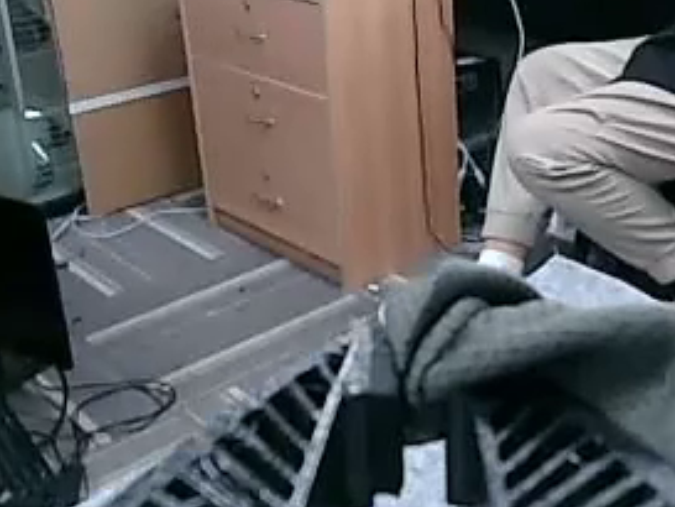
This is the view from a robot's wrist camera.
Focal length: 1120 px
> Please report the distance between the lens and the spot at pixel x=611, y=90. Answer in feet. Answer in JSON.
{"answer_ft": 5}
> Could you work out the distance between the spot at pixel x=310, y=260 and the spot at pixel x=43, y=154, in feet? Answer in JSON.
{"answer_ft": 3}
> Checking: how far is the spot at pixel x=38, y=330 from my camera right now, in feet? Answer in JSON.
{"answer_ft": 5}
